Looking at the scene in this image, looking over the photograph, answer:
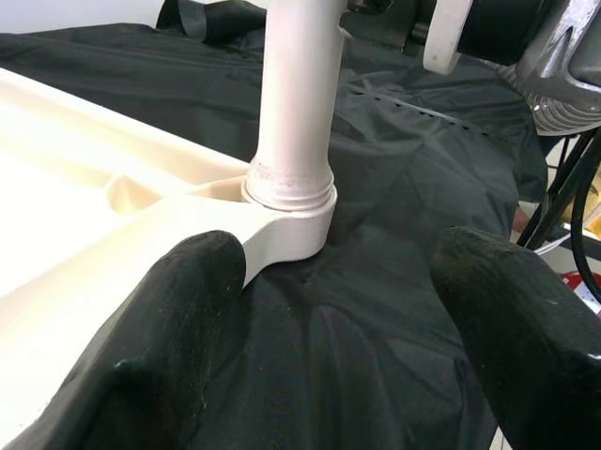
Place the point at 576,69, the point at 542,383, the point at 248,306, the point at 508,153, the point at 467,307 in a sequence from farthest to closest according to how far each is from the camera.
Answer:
the point at 508,153
the point at 248,306
the point at 576,69
the point at 467,307
the point at 542,383

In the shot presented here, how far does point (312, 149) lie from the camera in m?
0.206

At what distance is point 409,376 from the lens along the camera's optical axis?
151mm

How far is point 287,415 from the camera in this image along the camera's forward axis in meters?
0.138

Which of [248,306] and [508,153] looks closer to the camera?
[248,306]

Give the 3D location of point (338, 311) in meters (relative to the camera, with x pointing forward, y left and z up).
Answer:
(0.175, -0.016, -0.039)

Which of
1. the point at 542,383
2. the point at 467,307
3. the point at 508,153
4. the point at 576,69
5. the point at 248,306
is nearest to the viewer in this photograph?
the point at 542,383

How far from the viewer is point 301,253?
217 millimetres

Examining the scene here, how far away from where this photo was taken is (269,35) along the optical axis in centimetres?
18.0

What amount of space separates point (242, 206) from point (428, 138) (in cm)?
25.0

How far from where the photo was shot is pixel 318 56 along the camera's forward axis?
17.7cm

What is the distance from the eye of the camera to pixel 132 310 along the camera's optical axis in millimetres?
63

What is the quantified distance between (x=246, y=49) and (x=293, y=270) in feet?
1.624

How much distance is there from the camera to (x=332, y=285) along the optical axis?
192 mm

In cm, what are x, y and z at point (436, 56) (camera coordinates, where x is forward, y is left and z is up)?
(14.3, -5.0, 6.4)

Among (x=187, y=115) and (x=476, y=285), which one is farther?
(x=187, y=115)

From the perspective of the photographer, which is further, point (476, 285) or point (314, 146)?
point (314, 146)

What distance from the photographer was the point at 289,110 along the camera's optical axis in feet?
0.628

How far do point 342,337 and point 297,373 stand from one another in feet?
0.082

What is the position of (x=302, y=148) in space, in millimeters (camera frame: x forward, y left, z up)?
(203, 0, 41)

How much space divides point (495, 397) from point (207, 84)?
1.477 ft

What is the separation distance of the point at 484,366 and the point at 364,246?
0.146 metres
